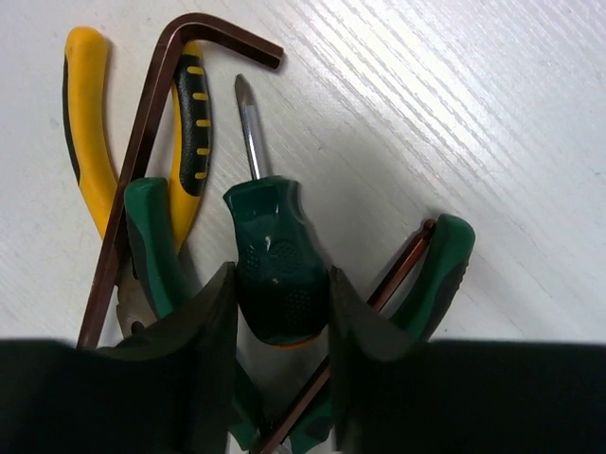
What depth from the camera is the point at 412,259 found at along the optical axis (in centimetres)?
13.9

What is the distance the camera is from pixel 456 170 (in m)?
0.134

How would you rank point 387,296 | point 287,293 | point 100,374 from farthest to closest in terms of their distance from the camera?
point 387,296 > point 287,293 > point 100,374

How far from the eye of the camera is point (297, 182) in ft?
0.448

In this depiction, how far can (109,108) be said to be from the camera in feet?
0.490

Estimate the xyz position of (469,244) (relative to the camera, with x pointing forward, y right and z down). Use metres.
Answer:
(0.122, 0.055, 0.004)

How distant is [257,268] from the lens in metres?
0.123

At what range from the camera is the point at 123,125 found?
5.92 inches

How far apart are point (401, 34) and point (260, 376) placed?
5.93 inches

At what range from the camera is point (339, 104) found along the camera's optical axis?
13.5cm

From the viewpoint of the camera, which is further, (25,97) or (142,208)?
(25,97)

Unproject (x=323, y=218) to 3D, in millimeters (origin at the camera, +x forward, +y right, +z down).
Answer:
(146, 8, -6)

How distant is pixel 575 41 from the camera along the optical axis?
11.8 cm

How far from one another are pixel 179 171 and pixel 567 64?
0.452ft

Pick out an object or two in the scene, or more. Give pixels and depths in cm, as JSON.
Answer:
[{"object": "yellow pliers", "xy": [80, 113], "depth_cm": 13.9}, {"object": "brown L-shaped hex key", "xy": [142, 141], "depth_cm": 13.0}, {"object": "screwdriver", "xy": [270, 227], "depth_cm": 12.4}]

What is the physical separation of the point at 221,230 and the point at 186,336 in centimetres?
8.0

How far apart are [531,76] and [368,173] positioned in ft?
0.205

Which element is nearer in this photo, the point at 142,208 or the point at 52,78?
the point at 142,208
